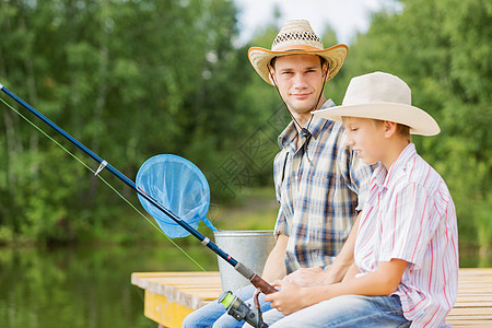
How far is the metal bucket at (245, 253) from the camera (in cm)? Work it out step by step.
Edge pixels: (235, 230), (235, 291)
Physical span ≈ 23.1 cm
Span in the image = 291 - 230 = 61 px
Focal length ≈ 1410 px
Distance from the camera = focal length · physical span / span in the image = 1410 · 23.1 / 61 = 534.0 cm
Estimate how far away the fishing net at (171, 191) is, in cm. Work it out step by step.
Edge pixels: (166, 154), (182, 237)
Physical span ≈ 30.0 cm
Span in the image = √((182 - 166)² + (237 - 154)²) = 85 px
Distance from the camera = focal length · physical span / span in the image = 1410 · 30.0 / 85 = 497.6 cm
